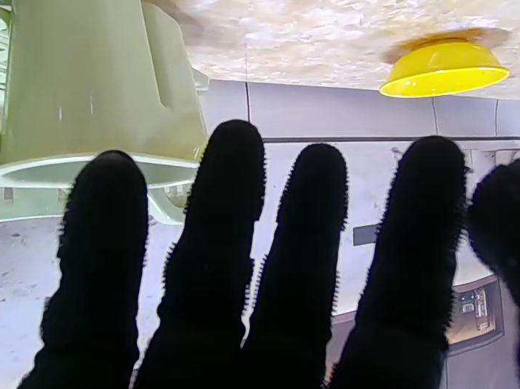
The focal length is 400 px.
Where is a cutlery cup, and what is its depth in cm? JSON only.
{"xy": [92, 73], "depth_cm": 17.4}
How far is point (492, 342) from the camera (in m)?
0.977
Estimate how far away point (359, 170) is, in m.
0.781
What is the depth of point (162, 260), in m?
0.588
